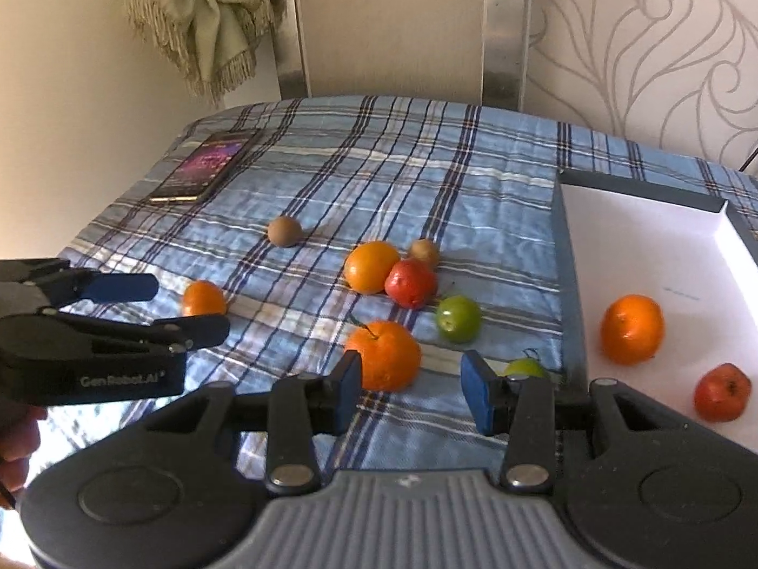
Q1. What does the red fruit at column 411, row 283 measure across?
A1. 2.9cm.

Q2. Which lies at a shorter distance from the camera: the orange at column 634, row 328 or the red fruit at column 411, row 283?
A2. The orange.

